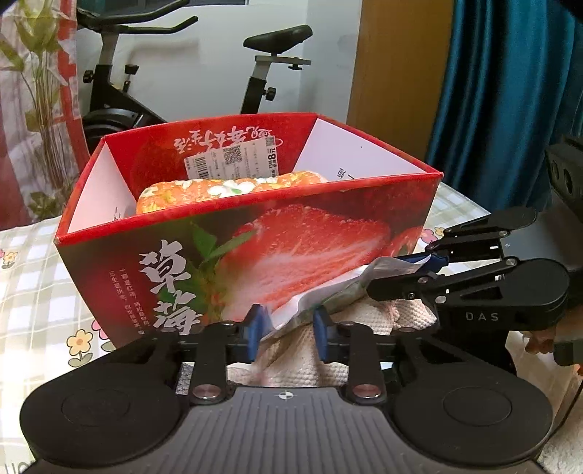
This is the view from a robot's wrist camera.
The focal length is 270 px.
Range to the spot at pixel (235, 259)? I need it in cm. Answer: 16.8 centimetres.
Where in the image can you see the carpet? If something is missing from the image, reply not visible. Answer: not visible
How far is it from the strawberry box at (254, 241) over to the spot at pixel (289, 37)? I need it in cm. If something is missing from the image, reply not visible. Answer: 87.4 centimetres.
